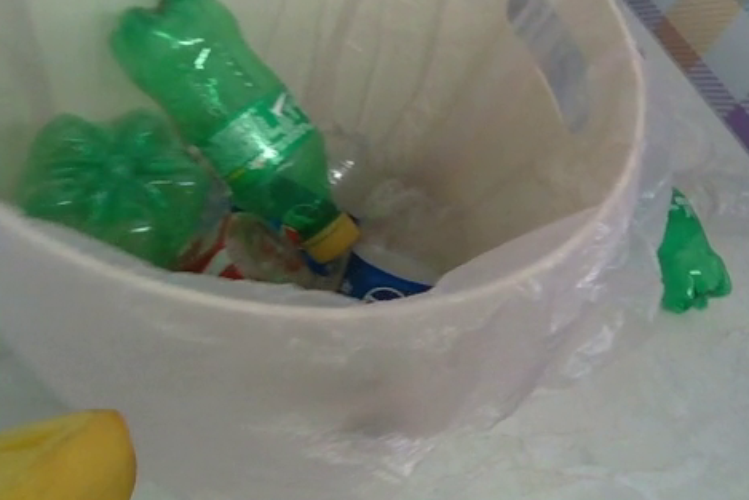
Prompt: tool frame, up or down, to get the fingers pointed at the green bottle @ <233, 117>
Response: down

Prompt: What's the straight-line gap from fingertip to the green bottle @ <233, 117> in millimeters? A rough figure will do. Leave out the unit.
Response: 256

